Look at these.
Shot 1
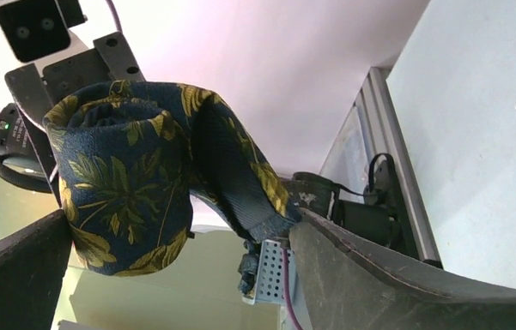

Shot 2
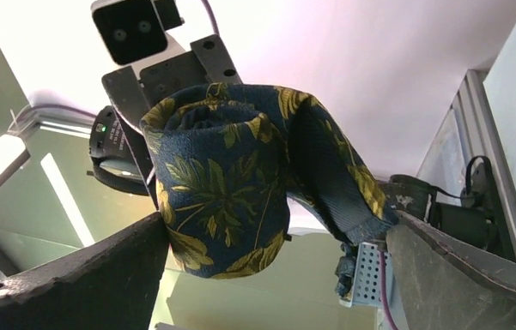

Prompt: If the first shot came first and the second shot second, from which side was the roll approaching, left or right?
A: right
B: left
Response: B: left

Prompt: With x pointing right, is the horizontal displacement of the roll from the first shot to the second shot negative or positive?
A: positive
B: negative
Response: A: positive

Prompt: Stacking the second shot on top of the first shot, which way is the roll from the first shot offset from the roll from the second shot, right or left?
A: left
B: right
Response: A: left

